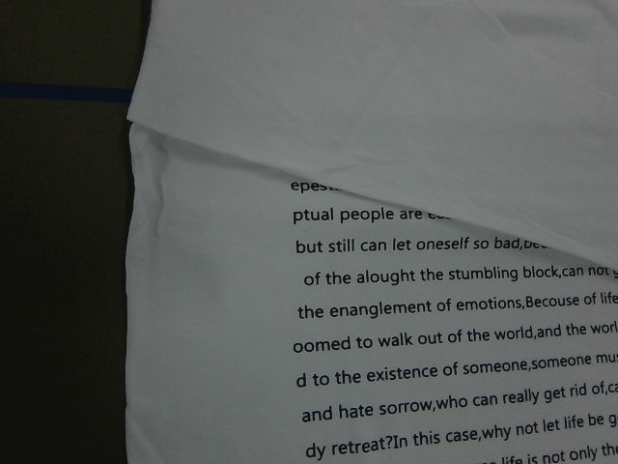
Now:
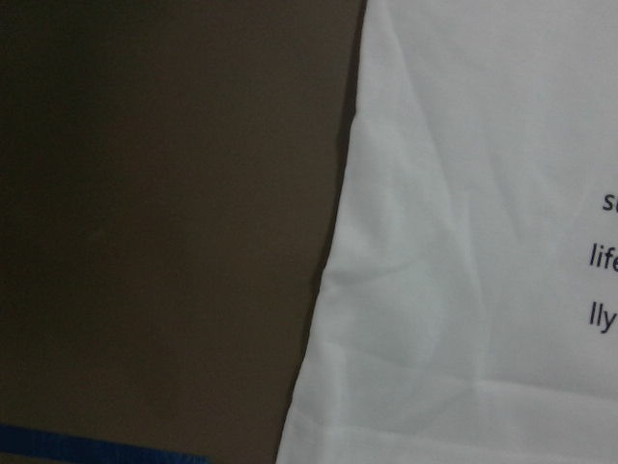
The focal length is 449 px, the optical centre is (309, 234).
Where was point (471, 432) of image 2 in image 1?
out of view
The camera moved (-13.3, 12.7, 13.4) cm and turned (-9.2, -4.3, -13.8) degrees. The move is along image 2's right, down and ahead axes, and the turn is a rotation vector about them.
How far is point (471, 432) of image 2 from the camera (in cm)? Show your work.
Match in image 1: out of view, so can't triangulate
Estimated depth ≈ 17.3 cm
